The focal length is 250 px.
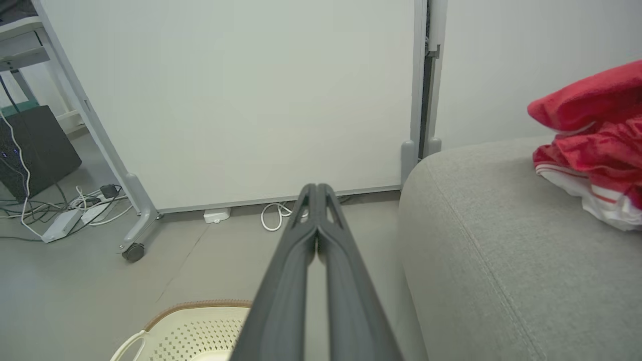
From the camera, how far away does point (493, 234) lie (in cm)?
26.9

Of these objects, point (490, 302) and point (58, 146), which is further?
point (58, 146)

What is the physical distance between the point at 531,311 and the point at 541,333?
1.8 centimetres

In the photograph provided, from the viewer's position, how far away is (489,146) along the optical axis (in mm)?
434

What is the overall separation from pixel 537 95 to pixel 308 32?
2.163 feet

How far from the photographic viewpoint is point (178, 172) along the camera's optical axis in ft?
2.792

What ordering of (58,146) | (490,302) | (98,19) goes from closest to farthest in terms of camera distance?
(490,302) < (98,19) < (58,146)

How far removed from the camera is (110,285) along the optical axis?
0.750 meters

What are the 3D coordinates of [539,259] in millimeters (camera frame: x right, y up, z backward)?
(212, -77, -225)

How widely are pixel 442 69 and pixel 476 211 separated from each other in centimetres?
50.1

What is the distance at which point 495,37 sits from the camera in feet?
1.970

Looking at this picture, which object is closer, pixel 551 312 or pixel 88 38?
pixel 551 312

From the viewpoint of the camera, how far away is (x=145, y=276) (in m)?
0.764

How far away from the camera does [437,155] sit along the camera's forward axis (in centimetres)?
46.2

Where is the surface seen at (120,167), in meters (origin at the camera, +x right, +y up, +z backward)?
(-0.701, 0.041, -0.850)

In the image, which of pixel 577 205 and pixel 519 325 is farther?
pixel 577 205

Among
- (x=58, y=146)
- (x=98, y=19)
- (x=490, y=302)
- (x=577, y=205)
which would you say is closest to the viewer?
(x=490, y=302)

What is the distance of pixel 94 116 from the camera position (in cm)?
75.6

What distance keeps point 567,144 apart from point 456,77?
0.504 m

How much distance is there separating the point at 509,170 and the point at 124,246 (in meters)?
1.057

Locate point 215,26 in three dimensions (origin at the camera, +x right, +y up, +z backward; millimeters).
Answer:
(-264, 392, -617)

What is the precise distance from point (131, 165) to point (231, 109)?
44.3 centimetres

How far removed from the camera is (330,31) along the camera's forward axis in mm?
616
